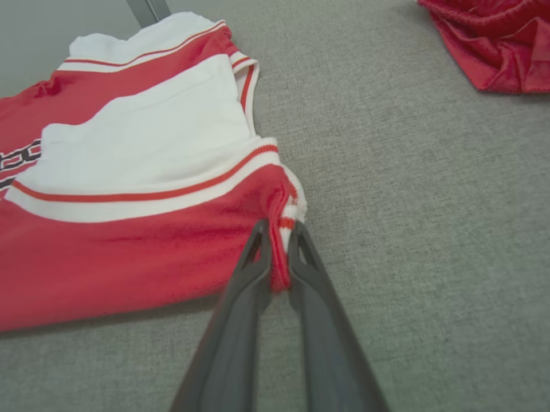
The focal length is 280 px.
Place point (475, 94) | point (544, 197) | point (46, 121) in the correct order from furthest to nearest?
point (46, 121) → point (475, 94) → point (544, 197)

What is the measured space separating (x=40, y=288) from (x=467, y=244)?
0.594 feet

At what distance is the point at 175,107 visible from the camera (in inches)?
6.83

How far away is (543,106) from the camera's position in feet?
0.429

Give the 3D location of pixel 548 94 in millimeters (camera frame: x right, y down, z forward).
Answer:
(133, -54, 134)

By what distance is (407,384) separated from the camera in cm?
8.9

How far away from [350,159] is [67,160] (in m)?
0.164

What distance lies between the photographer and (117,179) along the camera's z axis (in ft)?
0.483

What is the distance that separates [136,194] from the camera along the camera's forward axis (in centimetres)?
13.7

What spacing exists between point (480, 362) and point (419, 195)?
0.062m

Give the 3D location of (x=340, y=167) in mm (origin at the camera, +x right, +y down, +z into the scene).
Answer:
(31, -18, 135)

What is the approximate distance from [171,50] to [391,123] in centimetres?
17.8

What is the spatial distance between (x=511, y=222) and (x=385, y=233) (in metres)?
0.046

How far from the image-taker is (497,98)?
0.139 meters

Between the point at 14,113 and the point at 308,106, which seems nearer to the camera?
the point at 308,106

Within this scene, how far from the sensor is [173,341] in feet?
0.366

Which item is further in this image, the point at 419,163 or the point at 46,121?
the point at 46,121

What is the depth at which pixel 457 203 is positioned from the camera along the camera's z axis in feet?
0.377

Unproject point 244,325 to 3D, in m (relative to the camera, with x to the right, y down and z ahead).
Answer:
(-0.007, 0.028, 0.065)

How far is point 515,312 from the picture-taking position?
3.62 inches

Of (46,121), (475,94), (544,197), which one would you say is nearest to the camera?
(544,197)

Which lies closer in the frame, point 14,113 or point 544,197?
point 544,197
